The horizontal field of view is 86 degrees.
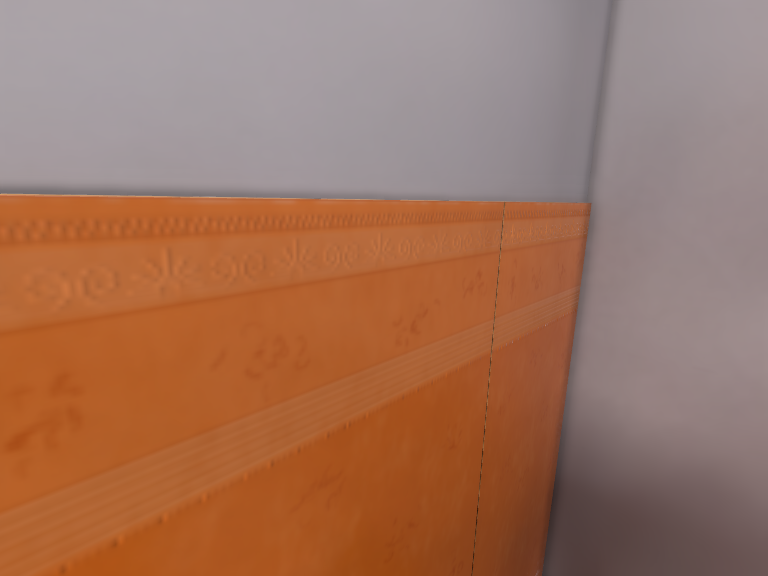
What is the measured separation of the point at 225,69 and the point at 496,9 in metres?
0.27

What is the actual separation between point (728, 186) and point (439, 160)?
0.40 meters

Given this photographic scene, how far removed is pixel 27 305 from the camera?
157 millimetres

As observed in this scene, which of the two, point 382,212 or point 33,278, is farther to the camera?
point 382,212

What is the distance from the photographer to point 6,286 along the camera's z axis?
152mm

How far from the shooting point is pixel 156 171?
0.19m

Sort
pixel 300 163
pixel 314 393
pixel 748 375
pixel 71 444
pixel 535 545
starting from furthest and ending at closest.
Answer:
pixel 535 545, pixel 748 375, pixel 314 393, pixel 300 163, pixel 71 444

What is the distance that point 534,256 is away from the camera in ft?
1.60

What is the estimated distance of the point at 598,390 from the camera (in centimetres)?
63.6

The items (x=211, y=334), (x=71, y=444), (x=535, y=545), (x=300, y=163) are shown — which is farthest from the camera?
(x=535, y=545)

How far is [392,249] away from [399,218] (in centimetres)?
2.3

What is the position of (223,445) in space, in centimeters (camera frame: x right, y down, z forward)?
(-8.9, 8.7, 22.8)

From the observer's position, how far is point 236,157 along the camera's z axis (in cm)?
21.4

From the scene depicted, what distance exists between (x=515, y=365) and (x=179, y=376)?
0.40 metres

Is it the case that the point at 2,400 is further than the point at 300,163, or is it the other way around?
the point at 300,163

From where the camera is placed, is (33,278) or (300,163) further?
(300,163)

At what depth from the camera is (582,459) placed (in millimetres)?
669

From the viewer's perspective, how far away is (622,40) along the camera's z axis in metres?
0.55

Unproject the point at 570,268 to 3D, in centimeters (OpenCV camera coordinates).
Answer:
(26.5, -2.8, 58.5)

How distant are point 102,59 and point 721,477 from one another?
29.84 inches

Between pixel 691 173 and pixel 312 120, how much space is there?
1.688 feet

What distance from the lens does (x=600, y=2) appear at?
523 millimetres

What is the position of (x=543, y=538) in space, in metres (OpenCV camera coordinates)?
(0.278, 0.436, 0.716)
